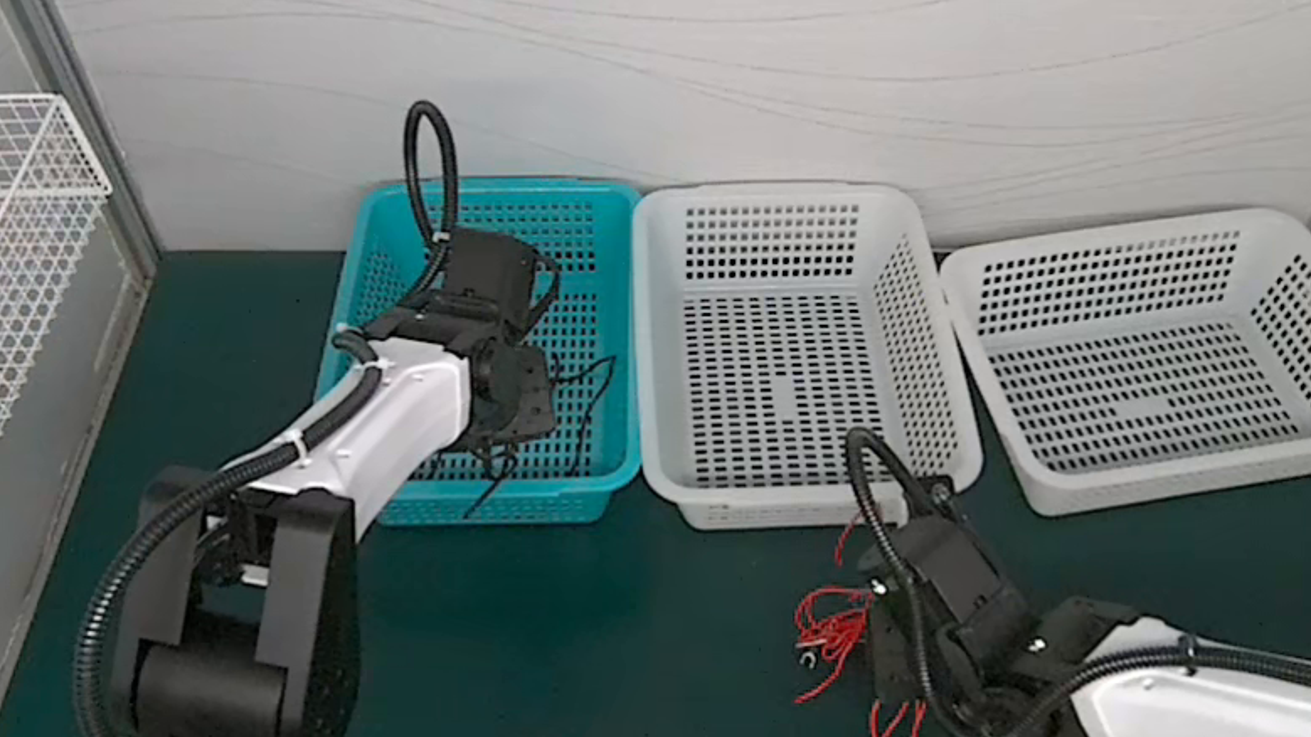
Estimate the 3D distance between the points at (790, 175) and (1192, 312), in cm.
39.0
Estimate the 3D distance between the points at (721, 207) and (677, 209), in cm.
4.3
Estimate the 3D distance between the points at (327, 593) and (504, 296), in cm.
33.2
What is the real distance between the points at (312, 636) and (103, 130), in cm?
79.1
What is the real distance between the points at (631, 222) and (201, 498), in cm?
65.2
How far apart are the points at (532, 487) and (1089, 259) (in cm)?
50.8
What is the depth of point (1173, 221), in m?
1.063
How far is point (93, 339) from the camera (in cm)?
120.0
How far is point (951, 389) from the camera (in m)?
1.019
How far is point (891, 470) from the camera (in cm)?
79.5
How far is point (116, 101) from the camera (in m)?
1.125
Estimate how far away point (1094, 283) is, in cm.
106.1
